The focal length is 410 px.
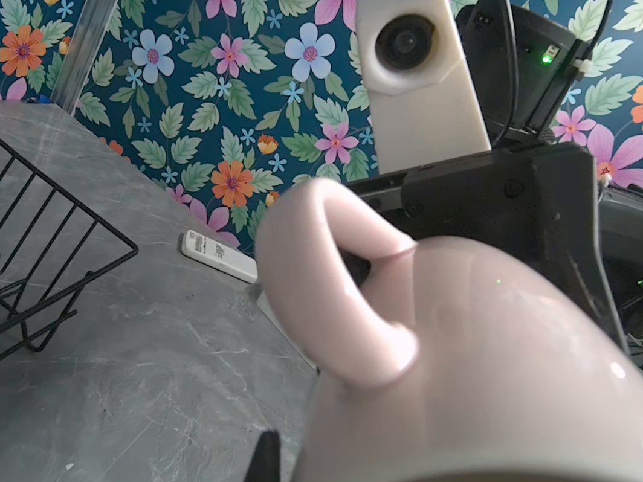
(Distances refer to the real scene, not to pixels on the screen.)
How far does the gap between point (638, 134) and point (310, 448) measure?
30.23 inches

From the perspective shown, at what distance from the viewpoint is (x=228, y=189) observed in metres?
0.788

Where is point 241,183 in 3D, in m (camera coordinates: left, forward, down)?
(0.159, 0.781, -0.106)

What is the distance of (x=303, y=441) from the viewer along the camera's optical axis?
0.265 ft

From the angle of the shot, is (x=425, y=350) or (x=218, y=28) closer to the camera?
(x=425, y=350)

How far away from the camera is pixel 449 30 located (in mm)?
147

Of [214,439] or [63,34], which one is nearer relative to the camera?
[214,439]

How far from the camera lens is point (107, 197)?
621 millimetres

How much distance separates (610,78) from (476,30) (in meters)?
0.547

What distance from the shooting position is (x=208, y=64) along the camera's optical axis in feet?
2.383

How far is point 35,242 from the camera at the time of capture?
47.0 centimetres

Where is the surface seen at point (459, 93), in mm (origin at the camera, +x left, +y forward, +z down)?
(-55, 163, -56)

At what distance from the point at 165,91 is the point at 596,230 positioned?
2.553ft

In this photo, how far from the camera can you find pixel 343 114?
0.710 meters

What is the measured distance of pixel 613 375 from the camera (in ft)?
0.214

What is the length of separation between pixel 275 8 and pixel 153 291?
48.3cm

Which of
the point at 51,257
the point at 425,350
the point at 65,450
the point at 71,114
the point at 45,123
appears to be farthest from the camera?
the point at 71,114

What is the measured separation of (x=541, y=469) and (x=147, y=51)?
85.3cm

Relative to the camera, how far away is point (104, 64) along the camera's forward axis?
75.9 cm

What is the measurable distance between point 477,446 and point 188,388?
1.478ft

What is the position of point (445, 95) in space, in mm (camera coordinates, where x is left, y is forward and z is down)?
(-50, 164, -55)

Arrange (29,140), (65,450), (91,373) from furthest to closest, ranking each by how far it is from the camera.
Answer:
(29,140), (91,373), (65,450)

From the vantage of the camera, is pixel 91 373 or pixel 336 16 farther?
pixel 336 16
